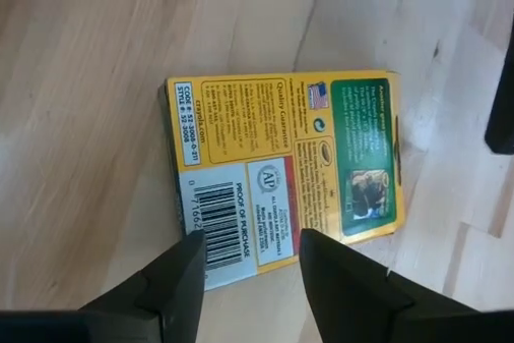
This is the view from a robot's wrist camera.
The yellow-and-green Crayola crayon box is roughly 7.1cm across.
